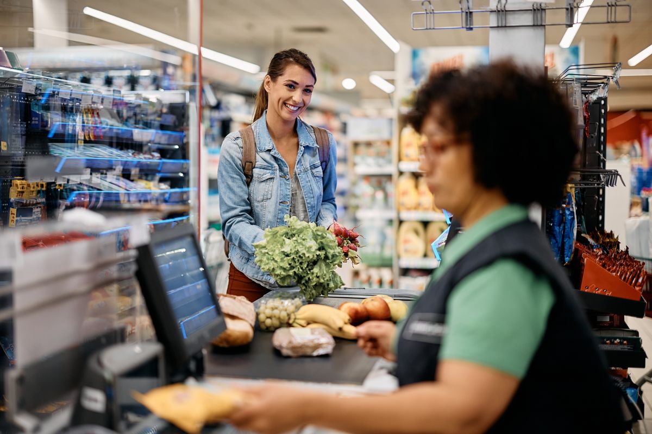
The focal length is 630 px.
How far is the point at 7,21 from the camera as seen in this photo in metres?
5.14

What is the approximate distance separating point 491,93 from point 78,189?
360 centimetres

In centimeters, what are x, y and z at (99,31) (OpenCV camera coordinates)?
(-276, -226, 764)

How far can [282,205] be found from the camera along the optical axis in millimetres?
2723

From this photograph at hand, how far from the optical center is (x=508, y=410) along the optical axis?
1046 millimetres

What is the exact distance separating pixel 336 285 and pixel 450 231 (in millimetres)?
475

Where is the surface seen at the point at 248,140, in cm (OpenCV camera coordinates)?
(-34, -33, 272)

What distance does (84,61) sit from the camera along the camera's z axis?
187 inches

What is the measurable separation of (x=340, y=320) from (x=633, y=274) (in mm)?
1456

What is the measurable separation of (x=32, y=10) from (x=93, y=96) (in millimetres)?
1572

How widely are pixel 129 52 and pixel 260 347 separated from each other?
393 cm

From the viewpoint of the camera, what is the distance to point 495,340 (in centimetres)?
95

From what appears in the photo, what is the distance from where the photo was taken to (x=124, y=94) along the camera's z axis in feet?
15.4

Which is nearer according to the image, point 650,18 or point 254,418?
point 254,418

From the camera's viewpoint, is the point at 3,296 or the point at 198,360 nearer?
the point at 3,296

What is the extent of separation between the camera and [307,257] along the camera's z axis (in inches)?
82.3

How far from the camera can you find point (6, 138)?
3.64 m

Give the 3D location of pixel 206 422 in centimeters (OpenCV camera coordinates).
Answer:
(-20, 33, 102)

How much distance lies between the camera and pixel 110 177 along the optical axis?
440 cm

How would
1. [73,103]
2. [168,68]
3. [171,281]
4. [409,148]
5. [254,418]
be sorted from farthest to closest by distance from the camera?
[409,148], [168,68], [73,103], [171,281], [254,418]

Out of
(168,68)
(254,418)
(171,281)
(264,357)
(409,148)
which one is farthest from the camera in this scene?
(409,148)

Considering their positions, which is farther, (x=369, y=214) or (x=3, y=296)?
(x=369, y=214)

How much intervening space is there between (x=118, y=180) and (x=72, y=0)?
2.01 meters
